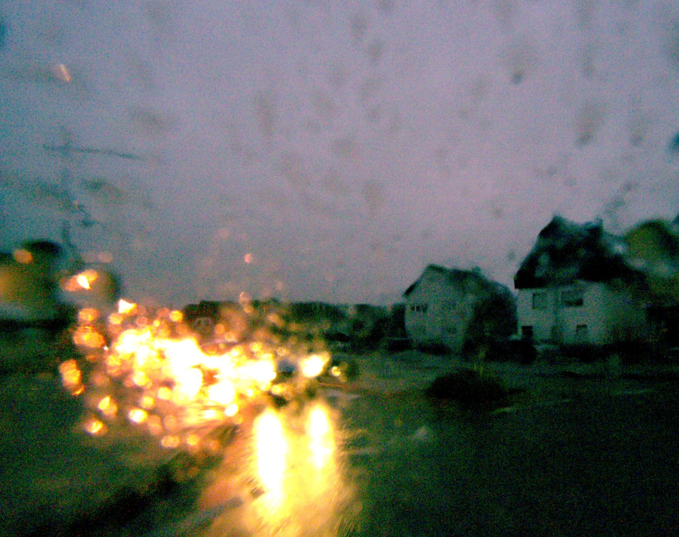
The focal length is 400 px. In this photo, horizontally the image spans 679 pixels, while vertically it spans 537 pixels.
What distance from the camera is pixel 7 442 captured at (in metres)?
7.38

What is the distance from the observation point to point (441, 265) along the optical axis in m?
47.4

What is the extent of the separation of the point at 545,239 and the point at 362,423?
34027 millimetres

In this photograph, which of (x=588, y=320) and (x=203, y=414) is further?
(x=588, y=320)

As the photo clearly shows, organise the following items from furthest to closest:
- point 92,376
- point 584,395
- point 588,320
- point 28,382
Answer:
point 588,320 → point 92,376 → point 28,382 → point 584,395

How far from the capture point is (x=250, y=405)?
10930 millimetres

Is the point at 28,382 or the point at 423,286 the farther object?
the point at 423,286

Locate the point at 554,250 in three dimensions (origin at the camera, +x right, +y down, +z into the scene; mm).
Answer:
(19649, -1809, 34486)

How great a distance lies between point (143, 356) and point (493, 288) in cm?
3985

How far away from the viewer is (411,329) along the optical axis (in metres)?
48.9

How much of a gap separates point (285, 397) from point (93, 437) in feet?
14.0

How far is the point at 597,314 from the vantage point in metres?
30.4

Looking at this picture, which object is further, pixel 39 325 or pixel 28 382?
pixel 39 325

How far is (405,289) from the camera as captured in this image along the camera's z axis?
49487 millimetres

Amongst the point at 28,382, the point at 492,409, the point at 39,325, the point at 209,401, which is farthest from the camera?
the point at 39,325

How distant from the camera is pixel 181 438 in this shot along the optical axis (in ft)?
23.9

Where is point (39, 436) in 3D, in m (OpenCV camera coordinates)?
(-5.11, 3.00, 7.82)

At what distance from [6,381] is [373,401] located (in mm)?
16501

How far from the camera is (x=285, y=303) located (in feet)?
260

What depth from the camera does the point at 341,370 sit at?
14802 millimetres

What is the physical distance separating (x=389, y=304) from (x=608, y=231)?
43.4m

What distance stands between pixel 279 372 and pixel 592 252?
101 ft

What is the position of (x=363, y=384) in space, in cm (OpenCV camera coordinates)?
(93, 400, 1366)
